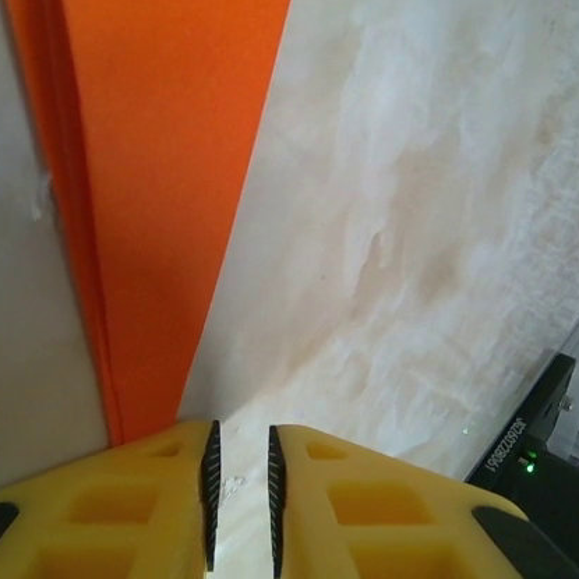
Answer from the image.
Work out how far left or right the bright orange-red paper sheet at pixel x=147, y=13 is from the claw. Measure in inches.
left by 0.4 inches
